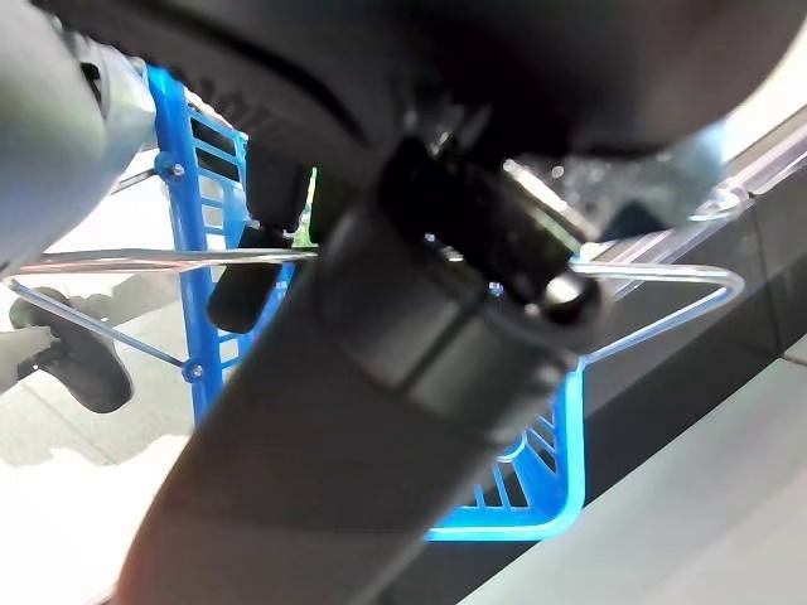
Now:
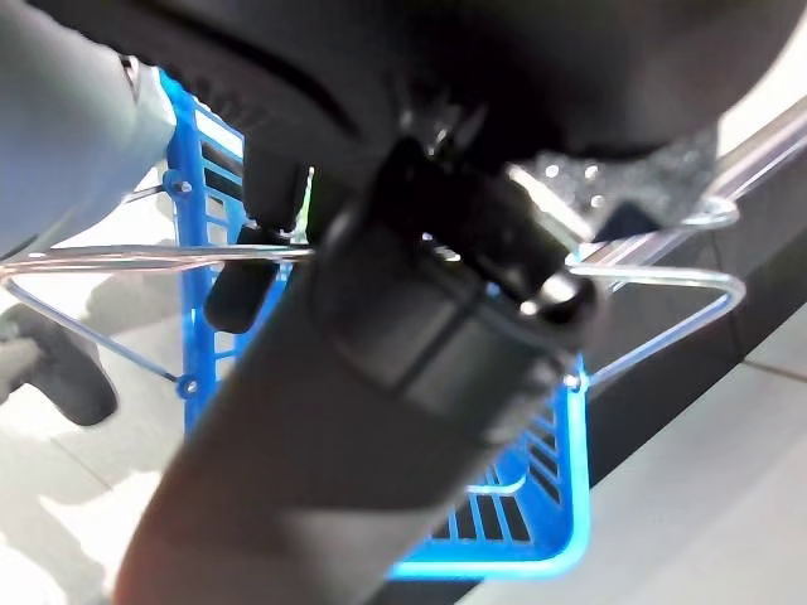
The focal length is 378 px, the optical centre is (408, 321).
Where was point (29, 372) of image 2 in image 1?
[43, 358]
